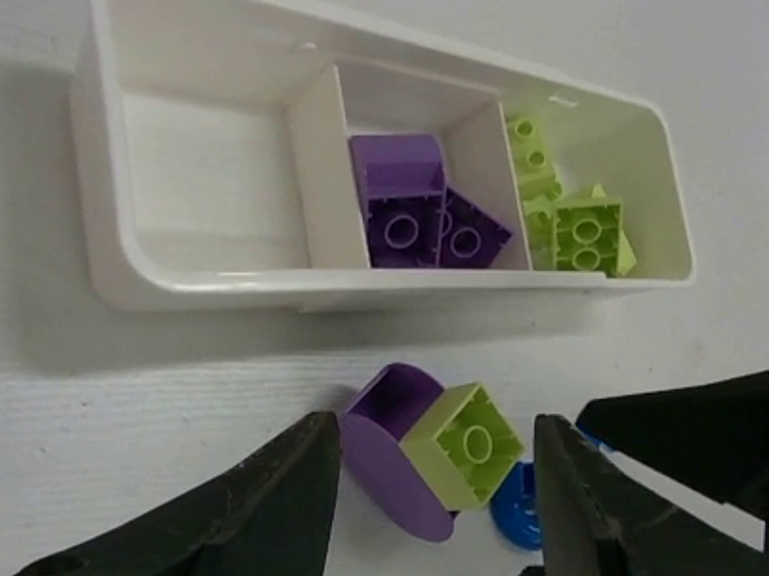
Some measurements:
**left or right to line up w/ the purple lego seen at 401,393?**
The answer is left.

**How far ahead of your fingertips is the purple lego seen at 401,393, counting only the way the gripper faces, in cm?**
The purple lego seen at 401,393: 8.2 centimetres.

